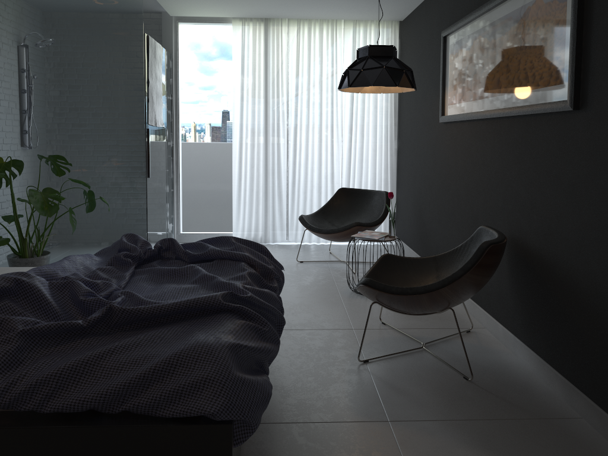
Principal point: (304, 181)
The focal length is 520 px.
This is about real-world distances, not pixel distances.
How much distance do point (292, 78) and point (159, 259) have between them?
11.3ft

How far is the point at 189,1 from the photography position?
4.98m

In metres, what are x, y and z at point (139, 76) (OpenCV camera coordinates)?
(-1.44, -0.91, 4.60)

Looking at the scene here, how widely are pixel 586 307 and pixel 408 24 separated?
3.83 metres

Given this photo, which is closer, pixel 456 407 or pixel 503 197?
pixel 456 407

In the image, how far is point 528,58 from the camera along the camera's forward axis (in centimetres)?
279

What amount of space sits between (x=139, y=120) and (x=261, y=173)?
5.40ft

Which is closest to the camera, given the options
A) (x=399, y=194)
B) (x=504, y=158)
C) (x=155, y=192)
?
(x=504, y=158)

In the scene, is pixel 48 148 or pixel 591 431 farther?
pixel 48 148

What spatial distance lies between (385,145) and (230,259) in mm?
3564

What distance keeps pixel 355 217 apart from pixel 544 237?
8.93 feet

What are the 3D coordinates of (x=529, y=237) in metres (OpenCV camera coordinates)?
(1.20, 0.30, 2.78)

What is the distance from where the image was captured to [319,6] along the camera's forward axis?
5128 millimetres

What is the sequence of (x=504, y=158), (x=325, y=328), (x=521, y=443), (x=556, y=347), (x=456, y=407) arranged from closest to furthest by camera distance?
(x=521, y=443)
(x=456, y=407)
(x=556, y=347)
(x=504, y=158)
(x=325, y=328)

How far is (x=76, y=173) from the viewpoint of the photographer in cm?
464

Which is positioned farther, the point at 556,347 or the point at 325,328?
the point at 325,328

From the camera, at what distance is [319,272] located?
4705mm

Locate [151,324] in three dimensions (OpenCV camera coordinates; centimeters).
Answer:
(-57, 53, 195)

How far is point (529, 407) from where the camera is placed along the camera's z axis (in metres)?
2.36

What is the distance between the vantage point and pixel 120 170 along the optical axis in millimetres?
4659

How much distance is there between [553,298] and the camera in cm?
255

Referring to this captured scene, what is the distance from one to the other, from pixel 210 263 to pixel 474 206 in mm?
1910

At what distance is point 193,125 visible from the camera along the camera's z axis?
5.90m
